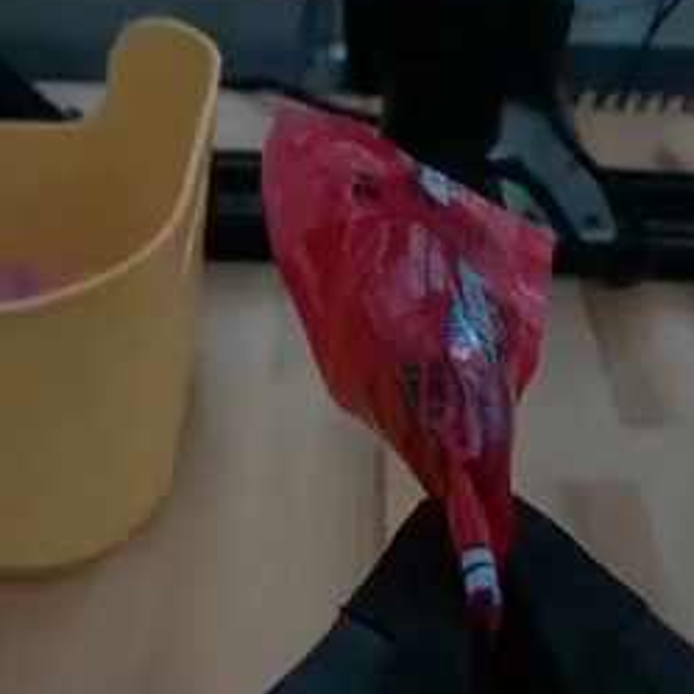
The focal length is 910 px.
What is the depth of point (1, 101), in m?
0.378
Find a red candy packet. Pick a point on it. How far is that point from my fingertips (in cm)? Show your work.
Where the fingertips would meet: pixel (447, 531), depth ≈ 10.9 cm
Red candy packet: pixel (416, 266), depth ≈ 10.2 cm
Ahead = object depth - fingertip depth = 10.2 - 10.9 = -0.7 cm
Right of the fingertips ≈ -0.4 cm
Down from the fingertips ≈ -3.1 cm
Total distance = sqrt(ahead^2 + right^2 + down^2) = sqrt((-0.7)^2 + (-0.4)^2 + (-3.1)^2) = 3.2 cm
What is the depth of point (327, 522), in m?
0.313
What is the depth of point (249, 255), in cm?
42.6
